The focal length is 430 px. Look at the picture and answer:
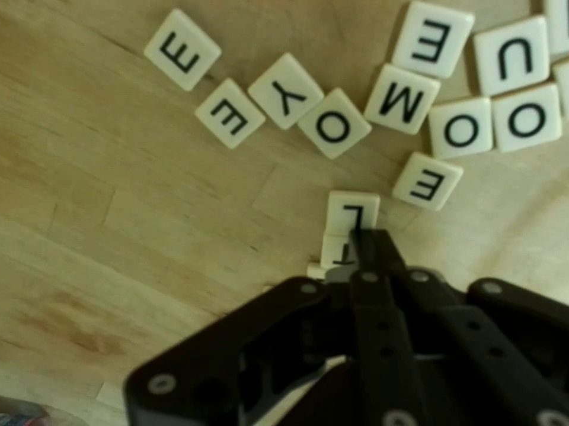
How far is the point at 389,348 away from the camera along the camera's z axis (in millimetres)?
89

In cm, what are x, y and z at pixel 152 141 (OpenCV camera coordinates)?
(-5.0, -2.7, 16.5)

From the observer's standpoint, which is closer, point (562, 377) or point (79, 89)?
point (562, 377)

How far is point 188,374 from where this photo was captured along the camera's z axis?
0.088 m

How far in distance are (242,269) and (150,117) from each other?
0.251ft

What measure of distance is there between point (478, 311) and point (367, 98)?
0.250ft

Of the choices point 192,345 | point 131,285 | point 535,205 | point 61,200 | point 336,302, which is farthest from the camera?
point 131,285

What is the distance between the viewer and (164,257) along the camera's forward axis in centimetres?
19.8

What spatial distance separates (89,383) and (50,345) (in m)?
0.036

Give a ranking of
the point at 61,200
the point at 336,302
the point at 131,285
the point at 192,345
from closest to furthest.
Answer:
1. the point at 192,345
2. the point at 336,302
3. the point at 61,200
4. the point at 131,285

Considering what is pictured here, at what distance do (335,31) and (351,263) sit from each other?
76 mm

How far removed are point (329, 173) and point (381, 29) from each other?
5.2 centimetres

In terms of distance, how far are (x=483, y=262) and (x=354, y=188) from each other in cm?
6.2

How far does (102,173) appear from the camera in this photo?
0.580 ft

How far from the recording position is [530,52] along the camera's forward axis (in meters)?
0.125

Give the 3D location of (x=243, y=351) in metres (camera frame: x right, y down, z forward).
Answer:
(-0.009, 0.030, 0.095)

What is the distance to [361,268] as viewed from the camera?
0.445 ft

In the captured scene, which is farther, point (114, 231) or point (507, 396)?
point (114, 231)

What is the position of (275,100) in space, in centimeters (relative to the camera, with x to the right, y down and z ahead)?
(-0.3, -3.7, 14.4)

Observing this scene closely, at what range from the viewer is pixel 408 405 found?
7.1cm

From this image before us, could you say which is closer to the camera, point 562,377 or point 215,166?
point 562,377

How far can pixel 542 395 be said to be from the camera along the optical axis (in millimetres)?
73

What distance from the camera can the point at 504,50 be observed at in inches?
4.96
